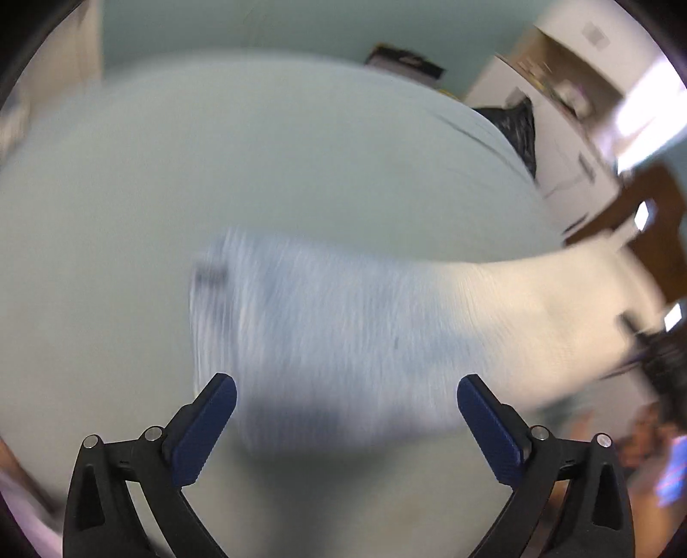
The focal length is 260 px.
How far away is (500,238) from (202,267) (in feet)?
1.56

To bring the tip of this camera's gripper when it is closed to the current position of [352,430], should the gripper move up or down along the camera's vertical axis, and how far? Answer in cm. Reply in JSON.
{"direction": "down", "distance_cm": 9.1}

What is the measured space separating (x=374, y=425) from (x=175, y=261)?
26.2cm

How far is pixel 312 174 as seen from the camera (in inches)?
12.83

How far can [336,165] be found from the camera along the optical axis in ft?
1.13

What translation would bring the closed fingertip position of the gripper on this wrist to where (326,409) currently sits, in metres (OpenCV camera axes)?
(-0.017, 0.068, 0.098)

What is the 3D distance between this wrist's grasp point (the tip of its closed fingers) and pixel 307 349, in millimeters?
115

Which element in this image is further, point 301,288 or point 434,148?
point 434,148

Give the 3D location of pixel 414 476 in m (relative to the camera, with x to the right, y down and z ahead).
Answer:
(0.077, 0.200, 0.243)

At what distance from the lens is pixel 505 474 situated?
0.06m

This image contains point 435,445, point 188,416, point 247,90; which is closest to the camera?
point 188,416

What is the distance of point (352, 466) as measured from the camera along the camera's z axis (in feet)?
0.74

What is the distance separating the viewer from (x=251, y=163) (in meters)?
0.30

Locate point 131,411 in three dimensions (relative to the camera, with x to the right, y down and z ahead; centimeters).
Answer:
(-20.6, 10.9, 17.5)

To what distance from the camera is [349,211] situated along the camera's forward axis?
0.32 m

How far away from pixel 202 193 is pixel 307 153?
15.8cm

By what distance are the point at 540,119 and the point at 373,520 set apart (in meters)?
1.67

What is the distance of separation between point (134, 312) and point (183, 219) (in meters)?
0.12

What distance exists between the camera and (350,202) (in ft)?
1.07

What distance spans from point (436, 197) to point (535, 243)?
0.29 m

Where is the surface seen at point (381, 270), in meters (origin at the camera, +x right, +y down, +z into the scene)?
(0.040, -0.032, 0.302)

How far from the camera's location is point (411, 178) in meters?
0.39

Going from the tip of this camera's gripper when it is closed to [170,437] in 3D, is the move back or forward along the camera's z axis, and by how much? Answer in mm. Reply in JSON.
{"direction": "back", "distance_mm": 68}

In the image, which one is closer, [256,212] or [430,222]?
[256,212]

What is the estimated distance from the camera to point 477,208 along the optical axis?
43.0 cm

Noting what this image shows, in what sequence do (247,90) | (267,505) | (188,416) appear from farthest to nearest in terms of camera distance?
(247,90), (267,505), (188,416)

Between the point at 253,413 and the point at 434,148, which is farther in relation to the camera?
the point at 434,148
